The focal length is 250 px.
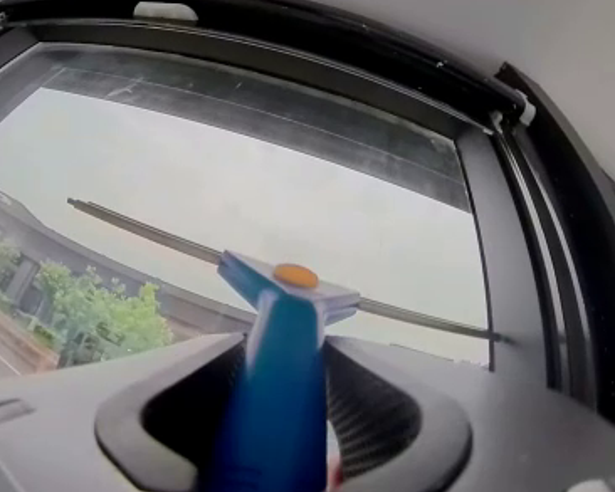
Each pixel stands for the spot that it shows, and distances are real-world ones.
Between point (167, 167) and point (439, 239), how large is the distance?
27.6 cm

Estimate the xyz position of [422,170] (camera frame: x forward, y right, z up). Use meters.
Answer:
(0.274, 0.134, 0.085)

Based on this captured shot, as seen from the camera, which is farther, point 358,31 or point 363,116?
point 363,116

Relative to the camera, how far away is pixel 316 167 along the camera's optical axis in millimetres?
247

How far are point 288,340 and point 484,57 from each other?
0.443 m

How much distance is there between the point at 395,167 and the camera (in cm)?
26.8

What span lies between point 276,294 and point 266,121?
0.708 ft

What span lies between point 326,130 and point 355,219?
0.376ft

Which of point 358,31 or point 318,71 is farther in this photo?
point 318,71

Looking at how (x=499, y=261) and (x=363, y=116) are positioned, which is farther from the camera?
(x=363, y=116)

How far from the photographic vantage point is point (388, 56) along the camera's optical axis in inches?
7.97

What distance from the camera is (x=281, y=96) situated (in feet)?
0.911

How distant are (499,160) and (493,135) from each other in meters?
0.036

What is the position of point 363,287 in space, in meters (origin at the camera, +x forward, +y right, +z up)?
(0.208, 0.046, -0.035)

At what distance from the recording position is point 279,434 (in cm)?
6.9

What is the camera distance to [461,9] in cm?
22.6

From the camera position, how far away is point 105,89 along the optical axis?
0.231 meters

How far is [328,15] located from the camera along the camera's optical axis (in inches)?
7.24

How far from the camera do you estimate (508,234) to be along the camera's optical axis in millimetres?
202

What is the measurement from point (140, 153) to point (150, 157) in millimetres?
13

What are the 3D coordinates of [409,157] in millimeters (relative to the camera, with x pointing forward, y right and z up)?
(279, 121, 102)
